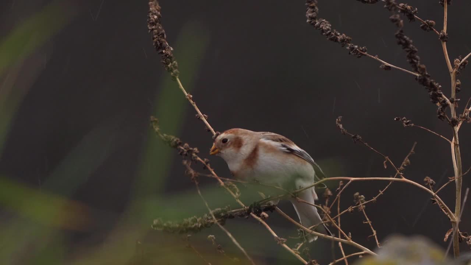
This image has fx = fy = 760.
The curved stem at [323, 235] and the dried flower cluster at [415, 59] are 21.4 centimetres apart.
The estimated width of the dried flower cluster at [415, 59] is 1.1 centimetres.
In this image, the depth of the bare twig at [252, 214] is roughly 78.3 centimetres.
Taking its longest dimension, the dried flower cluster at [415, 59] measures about 12.1 centimetres.
